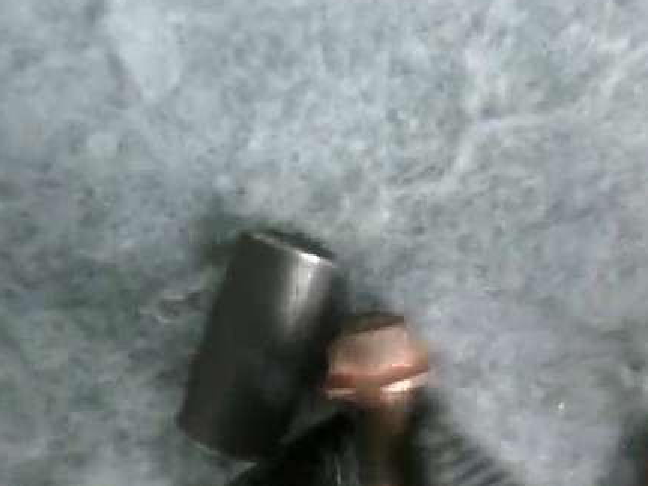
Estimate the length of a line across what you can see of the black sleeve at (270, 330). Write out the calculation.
True span ≈ 3.5 cm
Edges: (227, 455), (301, 240)
Span in the image = √((301 − 227)² + (455 − 240)²) = 227 px
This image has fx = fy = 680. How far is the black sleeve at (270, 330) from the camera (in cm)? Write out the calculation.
Depth = focal length × true span ÷ span in the image = 680 × 3.5 ÷ 227 = 10.5 cm
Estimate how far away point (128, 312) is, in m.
0.11
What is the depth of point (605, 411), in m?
0.12
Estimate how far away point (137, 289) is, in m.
0.11
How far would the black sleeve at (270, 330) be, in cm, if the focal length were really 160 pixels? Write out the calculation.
Depth = focal length × true span ÷ span in the image = 160 × 3.5 ÷ 227 = 2.5 cm
